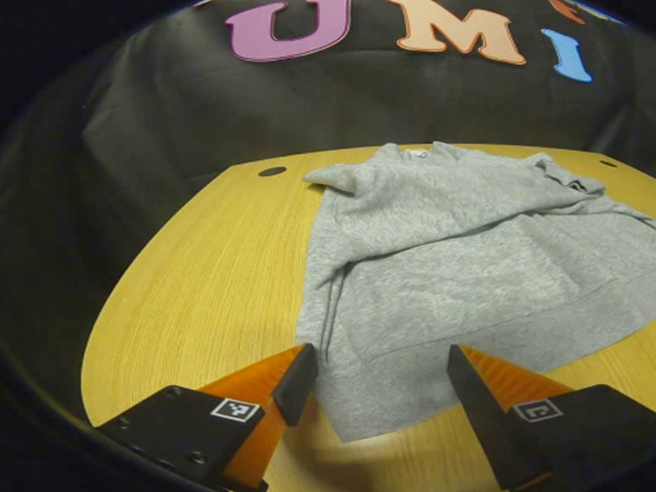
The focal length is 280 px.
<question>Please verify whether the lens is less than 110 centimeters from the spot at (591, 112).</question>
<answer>yes</answer>
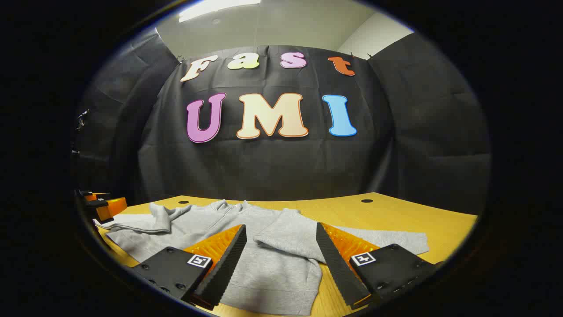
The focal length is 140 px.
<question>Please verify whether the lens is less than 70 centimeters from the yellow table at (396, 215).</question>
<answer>yes</answer>
